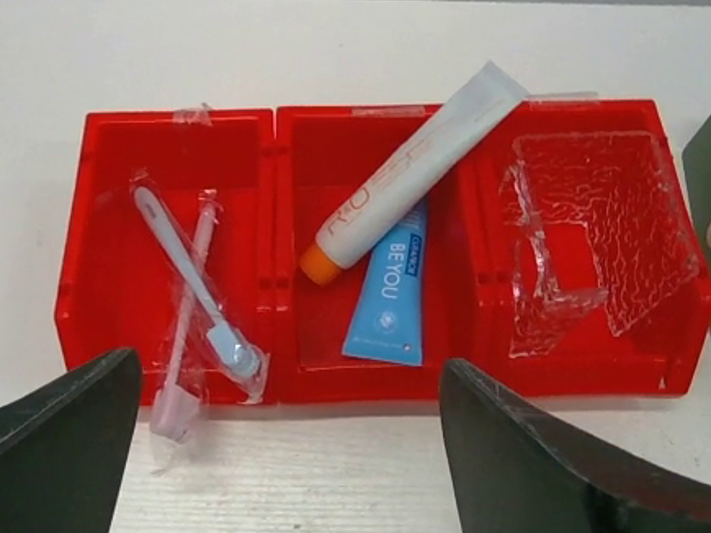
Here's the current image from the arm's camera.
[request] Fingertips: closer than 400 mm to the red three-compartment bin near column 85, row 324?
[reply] yes
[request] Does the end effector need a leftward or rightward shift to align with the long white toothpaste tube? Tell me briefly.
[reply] Hmm, right.
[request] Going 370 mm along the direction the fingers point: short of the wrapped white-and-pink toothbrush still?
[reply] no
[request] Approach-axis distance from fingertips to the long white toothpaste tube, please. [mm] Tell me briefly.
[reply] Approx. 222 mm.
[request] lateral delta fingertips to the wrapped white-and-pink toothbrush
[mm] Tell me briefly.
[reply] About 72 mm to the left, I think.
